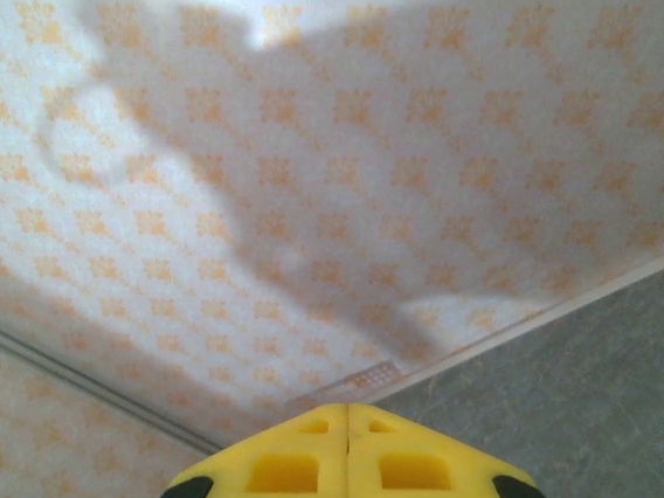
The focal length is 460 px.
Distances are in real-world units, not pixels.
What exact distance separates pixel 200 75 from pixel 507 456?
65.6 centimetres

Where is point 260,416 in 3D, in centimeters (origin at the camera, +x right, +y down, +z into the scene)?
(-16.0, 37.5, 102.3)

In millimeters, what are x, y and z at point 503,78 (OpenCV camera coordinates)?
(204, -203, 536)

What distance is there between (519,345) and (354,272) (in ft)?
0.97

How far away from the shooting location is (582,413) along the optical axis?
598 mm

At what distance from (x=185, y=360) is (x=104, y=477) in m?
0.27

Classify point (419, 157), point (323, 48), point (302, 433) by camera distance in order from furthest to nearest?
point (419, 157) > point (323, 48) > point (302, 433)

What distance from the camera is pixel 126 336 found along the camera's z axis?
0.88m

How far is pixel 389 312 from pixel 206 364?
0.39 m

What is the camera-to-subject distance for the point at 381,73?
0.54 m

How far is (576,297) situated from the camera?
717 millimetres

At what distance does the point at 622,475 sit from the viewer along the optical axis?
522 millimetres

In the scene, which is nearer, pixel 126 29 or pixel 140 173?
pixel 126 29

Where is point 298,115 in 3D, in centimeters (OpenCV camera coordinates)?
(-4.2, -17.0, 58.5)

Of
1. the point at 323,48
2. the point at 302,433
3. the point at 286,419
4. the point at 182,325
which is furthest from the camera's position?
the point at 286,419

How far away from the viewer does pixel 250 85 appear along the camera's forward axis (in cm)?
56.5

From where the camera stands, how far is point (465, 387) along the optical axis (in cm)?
75.9

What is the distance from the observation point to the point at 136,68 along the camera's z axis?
1.839ft

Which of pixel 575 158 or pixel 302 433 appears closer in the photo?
pixel 302 433

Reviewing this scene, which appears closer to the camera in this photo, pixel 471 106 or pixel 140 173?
pixel 471 106

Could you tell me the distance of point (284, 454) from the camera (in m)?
0.07

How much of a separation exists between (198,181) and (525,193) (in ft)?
1.52

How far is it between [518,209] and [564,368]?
0.803 ft
